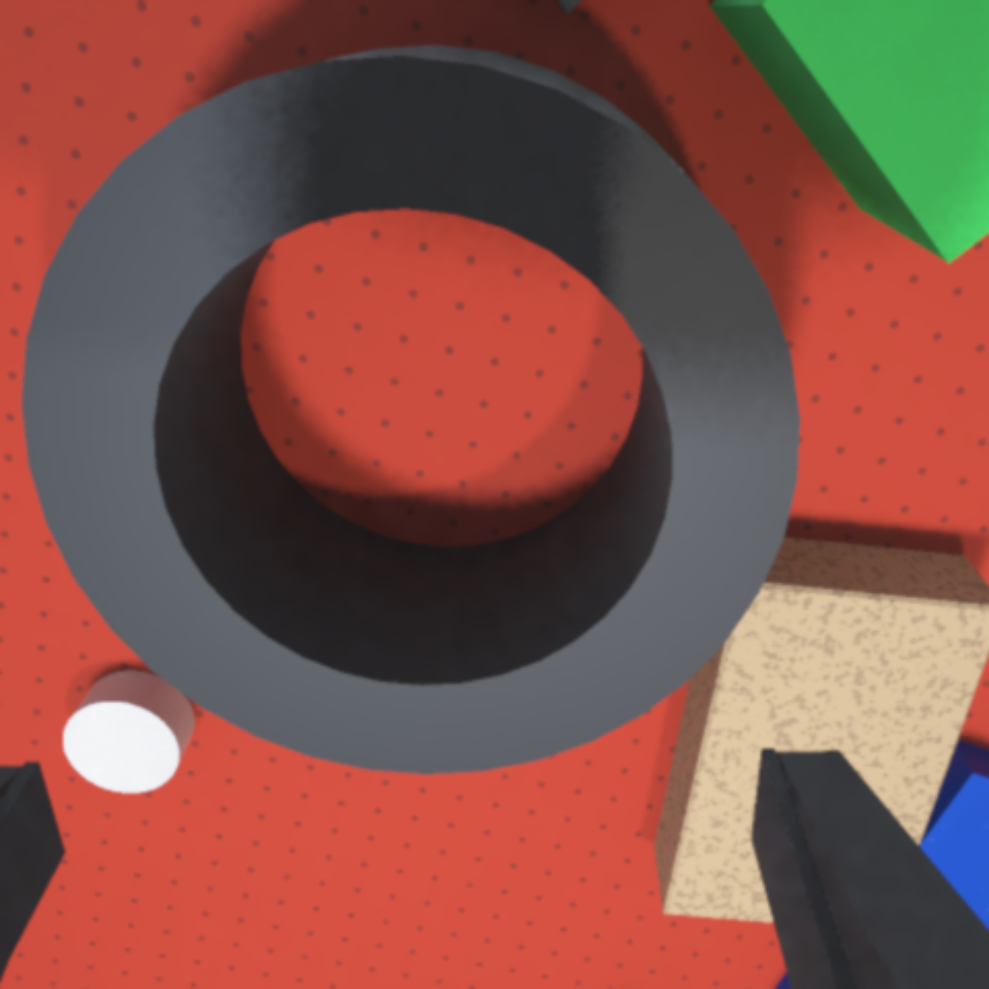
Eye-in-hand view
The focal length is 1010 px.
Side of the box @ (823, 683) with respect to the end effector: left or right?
The box @ (823, 683)? right.
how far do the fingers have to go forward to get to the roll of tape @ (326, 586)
3.7 in along the approach axis.
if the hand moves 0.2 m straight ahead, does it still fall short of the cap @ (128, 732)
no
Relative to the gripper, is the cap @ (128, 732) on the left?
yes
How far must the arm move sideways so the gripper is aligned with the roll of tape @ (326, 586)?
My estimate is 1.0 in to the left.
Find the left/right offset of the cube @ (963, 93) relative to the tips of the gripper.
Approximately 2.6 in to the right.
